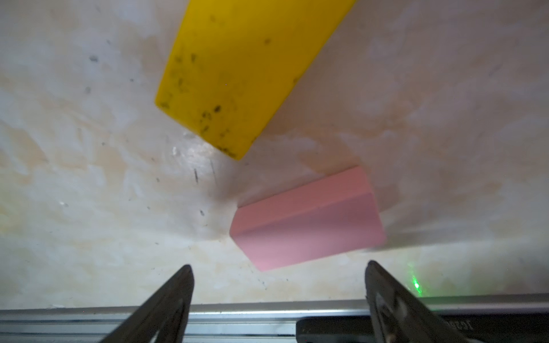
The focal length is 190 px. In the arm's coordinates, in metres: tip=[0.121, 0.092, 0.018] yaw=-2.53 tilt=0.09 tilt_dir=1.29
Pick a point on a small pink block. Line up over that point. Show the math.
Small pink block: pixel (306, 219)
Going straight down, the gripper lands at: (278, 250)
Offset right in the picture ~ 0.011 m
Offset up in the picture ~ 0.037 m
Picture right, in the arm's axes = (cos(yaw), sin(yaw)) = (cos(-2.53), sin(-2.53)) = (-0.819, -0.574)
Picture up, in the arm's axes = (-sin(yaw), cos(yaw)) = (0.574, -0.819)
Move = offset right * picture right + offset up * picture up = 0.011 * (-0.819, -0.574) + 0.037 * (0.574, -0.819) = (0.012, -0.037) m
Target = tip + move = (0.121, 0.092) + (0.012, -0.037) = (0.133, 0.055) m
Distance to move = sqrt(0.012**2 + (-0.037)**2) = 0.039 m
Lined up already (within 0.02 m)? 0.039 >= 0.02, so no
